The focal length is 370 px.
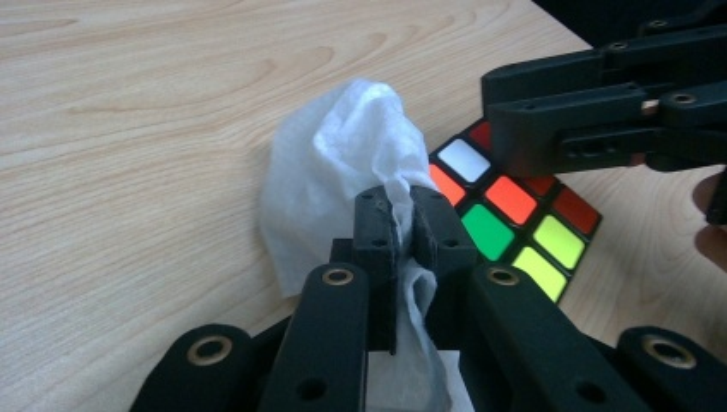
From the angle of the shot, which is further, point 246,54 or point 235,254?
point 246,54

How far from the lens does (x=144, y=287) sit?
12.4cm

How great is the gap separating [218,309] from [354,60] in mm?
167

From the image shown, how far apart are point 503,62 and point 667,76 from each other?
168mm

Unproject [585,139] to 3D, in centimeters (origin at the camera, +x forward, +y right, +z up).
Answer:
(10.8, 6.5, 2.0)

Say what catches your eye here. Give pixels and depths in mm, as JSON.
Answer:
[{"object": "crumpled white tissue", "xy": [343, 146], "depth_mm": 99}, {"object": "cube", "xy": [506, 224], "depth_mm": 114}]

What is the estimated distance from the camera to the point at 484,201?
0.116m

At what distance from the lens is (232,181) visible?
15.7 centimetres

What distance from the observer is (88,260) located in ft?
0.405

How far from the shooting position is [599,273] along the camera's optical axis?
191 mm

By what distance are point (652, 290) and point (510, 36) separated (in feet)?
0.741

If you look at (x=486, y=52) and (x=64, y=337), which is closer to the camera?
(x=64, y=337)

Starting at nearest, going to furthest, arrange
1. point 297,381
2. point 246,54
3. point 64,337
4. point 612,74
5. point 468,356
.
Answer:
point 297,381 < point 468,356 < point 64,337 < point 612,74 < point 246,54

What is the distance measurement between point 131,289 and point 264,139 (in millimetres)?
84

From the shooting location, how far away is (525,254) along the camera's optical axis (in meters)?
0.109

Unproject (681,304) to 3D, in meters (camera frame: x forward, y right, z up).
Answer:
(0.197, 0.170, -0.052)

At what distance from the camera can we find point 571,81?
130 mm

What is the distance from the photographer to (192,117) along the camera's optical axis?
16.9 centimetres
